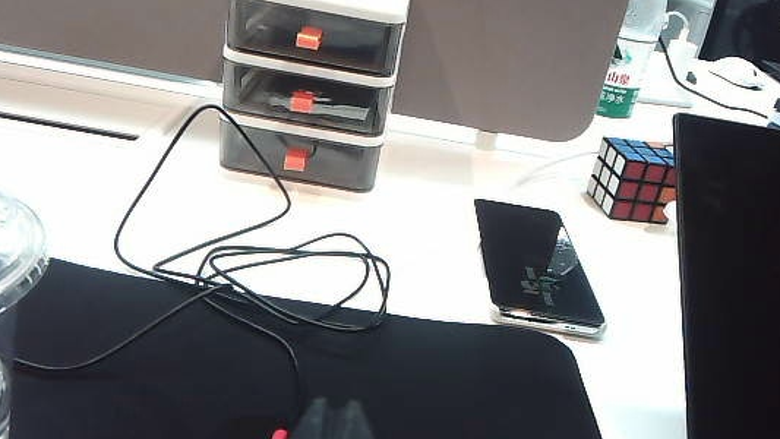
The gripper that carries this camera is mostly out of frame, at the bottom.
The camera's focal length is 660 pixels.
In the pointing direction, the distance still to close between the jaws and the laptop at pixel [767, 195] is 0.21 meters.
To line the gripper up with the laptop at pixel [767, 195], it needs to move 0.18 meters right.
